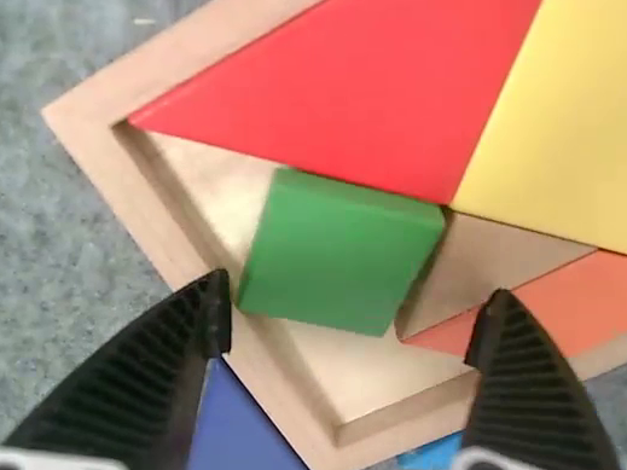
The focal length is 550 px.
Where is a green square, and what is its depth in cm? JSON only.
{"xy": [341, 251], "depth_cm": 12.2}
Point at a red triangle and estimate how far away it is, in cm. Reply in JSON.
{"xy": [365, 96], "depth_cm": 11.1}
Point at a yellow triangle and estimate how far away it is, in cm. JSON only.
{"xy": [570, 119], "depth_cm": 11.3}
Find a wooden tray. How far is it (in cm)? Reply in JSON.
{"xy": [184, 70], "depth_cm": 11.0}
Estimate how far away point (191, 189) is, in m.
0.125
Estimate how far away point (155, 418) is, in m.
0.087
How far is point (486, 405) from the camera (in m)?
0.087
